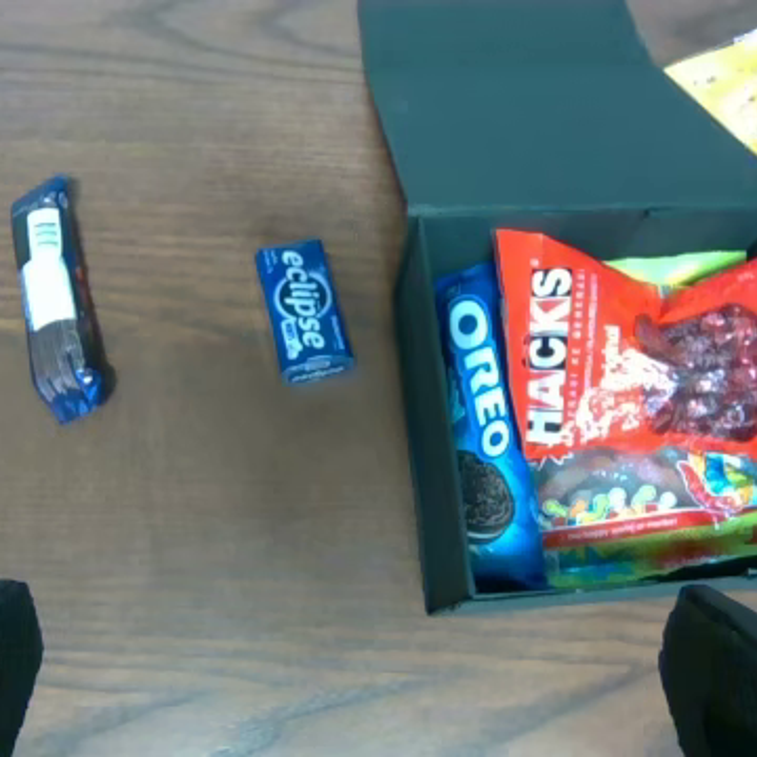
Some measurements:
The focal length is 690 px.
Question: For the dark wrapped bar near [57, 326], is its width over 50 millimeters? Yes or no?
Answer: no

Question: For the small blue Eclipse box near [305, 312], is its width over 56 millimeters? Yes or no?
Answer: no

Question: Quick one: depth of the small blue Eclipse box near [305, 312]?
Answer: I'd say 36.8 centimeters.

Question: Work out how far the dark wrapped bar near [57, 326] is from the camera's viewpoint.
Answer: It's about 35.4 centimeters away.

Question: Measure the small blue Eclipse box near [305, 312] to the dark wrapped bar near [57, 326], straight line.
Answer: My estimate is 12.9 centimeters.

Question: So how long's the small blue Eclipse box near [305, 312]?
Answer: Somewhere around 7.9 centimeters.

